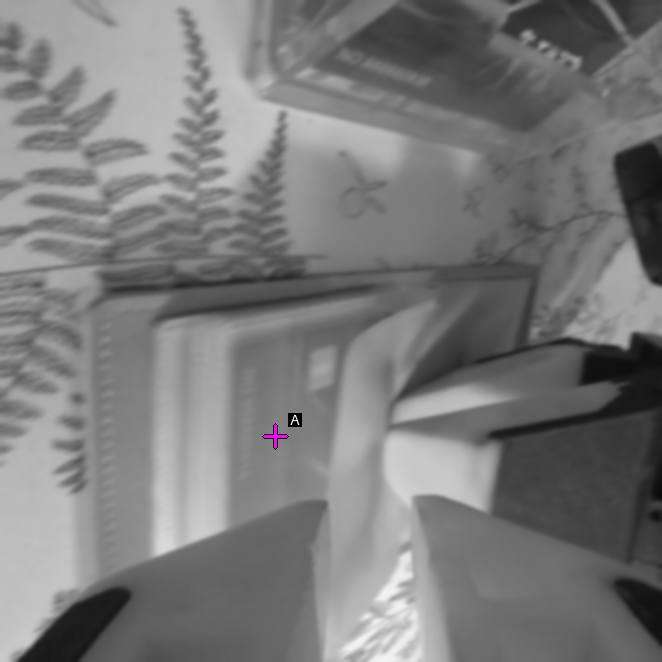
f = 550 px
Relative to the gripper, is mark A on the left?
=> yes
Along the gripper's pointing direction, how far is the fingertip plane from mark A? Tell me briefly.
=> Something like 4.4 centimeters.
